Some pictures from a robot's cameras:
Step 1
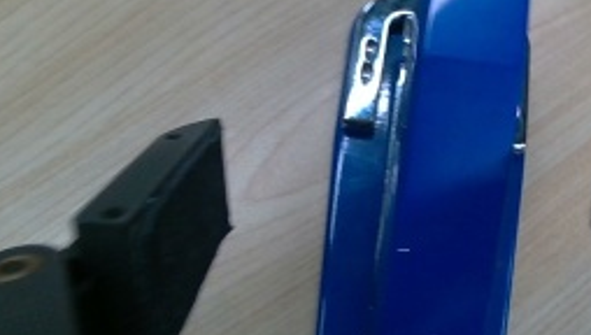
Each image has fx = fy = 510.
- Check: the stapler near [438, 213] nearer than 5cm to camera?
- No
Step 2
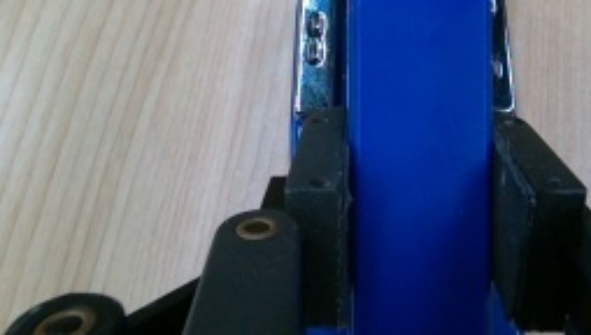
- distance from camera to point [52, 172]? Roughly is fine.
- 15cm
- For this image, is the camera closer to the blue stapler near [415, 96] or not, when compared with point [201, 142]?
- Yes
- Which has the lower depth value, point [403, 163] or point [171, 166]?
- Point [403, 163]
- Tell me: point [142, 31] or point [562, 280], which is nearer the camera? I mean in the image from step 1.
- Point [562, 280]
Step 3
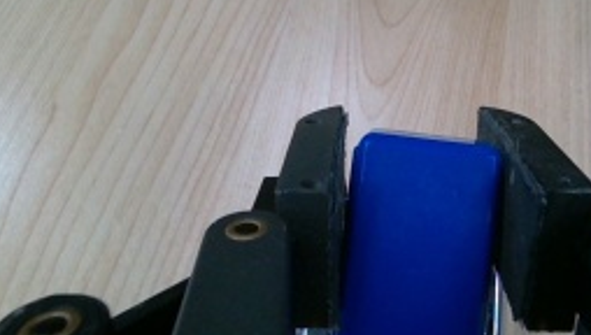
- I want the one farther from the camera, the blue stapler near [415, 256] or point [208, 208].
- Point [208, 208]
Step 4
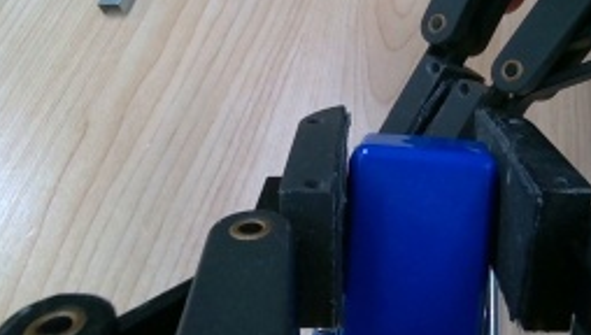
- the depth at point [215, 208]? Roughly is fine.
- 20cm
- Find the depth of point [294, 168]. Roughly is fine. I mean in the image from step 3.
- 8cm
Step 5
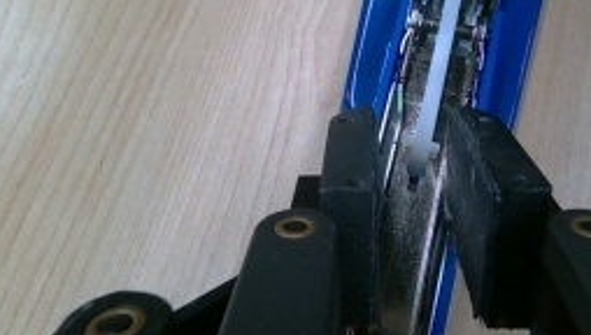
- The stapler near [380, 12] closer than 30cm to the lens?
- Yes
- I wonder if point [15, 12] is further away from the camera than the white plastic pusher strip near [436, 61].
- Yes
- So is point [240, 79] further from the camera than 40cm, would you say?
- No
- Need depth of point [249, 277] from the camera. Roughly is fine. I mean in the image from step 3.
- 6cm
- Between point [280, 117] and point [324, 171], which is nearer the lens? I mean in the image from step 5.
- Point [324, 171]
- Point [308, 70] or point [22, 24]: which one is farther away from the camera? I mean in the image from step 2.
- Point [22, 24]
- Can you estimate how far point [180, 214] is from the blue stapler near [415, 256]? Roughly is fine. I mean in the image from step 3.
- 12cm
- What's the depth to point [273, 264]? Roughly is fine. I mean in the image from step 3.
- 7cm
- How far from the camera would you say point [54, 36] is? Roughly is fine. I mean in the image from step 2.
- 16cm
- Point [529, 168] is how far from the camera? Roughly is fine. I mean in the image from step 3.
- 7cm
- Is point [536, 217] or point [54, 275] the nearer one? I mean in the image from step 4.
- Point [536, 217]
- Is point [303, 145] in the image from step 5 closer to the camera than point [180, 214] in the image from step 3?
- Yes
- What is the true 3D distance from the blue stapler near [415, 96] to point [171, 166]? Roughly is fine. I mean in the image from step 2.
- 8cm
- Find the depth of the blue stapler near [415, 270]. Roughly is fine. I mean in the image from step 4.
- 8cm
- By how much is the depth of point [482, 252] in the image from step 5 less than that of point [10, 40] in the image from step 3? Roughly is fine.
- 16cm
